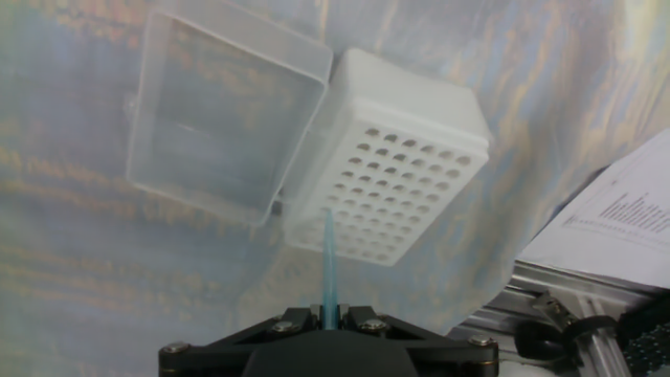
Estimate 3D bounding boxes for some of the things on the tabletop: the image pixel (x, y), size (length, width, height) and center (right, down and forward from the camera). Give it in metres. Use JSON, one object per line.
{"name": "white pipette tip box", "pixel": [387, 148], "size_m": [0.108, 0.083, 0.055], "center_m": [0.020, -0.015, 0.279]}

